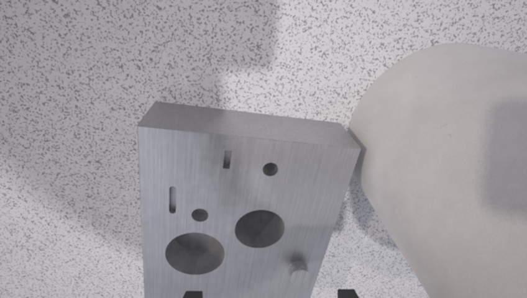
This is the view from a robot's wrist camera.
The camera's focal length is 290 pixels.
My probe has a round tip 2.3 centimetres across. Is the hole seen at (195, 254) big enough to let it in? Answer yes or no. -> yes
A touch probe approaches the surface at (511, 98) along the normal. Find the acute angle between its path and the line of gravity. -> 89°
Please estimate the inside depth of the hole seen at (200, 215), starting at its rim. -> 0.7 centimetres
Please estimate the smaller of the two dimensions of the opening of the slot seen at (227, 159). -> 0.4 centimetres
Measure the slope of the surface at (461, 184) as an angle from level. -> 90°
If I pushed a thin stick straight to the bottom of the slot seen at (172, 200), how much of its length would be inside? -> 0.4 centimetres
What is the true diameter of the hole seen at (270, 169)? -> 1.0 centimetres
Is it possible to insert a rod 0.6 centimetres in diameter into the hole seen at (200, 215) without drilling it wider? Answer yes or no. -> yes
